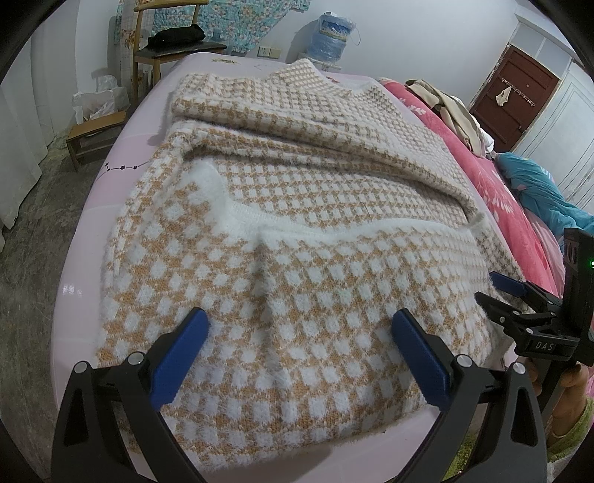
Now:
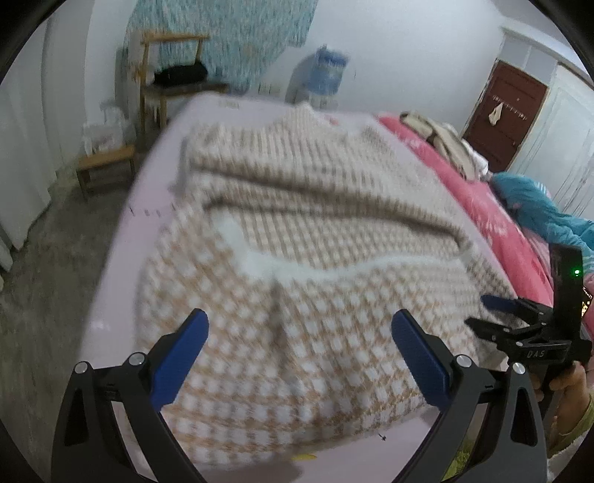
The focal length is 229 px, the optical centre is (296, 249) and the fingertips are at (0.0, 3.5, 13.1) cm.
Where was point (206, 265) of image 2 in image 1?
[176, 222]
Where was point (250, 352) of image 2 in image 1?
[225, 330]
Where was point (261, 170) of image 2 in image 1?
[252, 114]
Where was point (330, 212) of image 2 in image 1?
[330, 165]
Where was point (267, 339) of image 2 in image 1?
[247, 314]
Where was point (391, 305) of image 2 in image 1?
[400, 277]
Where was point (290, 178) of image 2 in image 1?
[285, 125]
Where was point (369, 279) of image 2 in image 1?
[375, 244]
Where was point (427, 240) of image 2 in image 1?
[435, 206]
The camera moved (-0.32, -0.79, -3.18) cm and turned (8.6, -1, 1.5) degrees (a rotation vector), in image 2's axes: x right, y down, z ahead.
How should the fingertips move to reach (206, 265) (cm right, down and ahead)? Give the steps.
Same point in image 1: (176, 222)
Lens distortion: too large to triangulate
Depth by eye ≈ 15.9 cm
Right of the camera ≈ -6.6 cm
Down from the camera ≈ 1.2 cm
From the fingertips = (right, down, depth) - fingertips = (-6.6, 1.2, 15.9) - (0.0, 3.5, 13.1) = (-6.6, -2.3, 2.8) cm
Between the fingers? no
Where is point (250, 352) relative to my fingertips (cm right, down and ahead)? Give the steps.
Same point in image 1: (225, 330)
Lens distortion: small
Without the rotation = (225, 330) rotated by (-8.6, 1, -1.5) degrees = (227, 373)
Parallax in x = 227 - 250 = -23 px
Pixels from centre = 227 - 296 = -69 px
Depth = (focal length * move right - pixels from centre * move ahead) / parallax = (229 * (-0.32) - (-69) * (-3.18)) / (-23) = (-73.28 - 219.42) / (-23) = -292.7 / (-23) = 12.7 cm
Right of the camera ≈ -2.8 cm
Down from the camera ≈ 6.3 cm
From the fingertips = (right, down, depth) - fingertips = (-2.8, 6.3, 12.7) - (0.0, 3.5, 13.1) = (-2.8, 2.8, -0.4) cm
Between the fingers? no
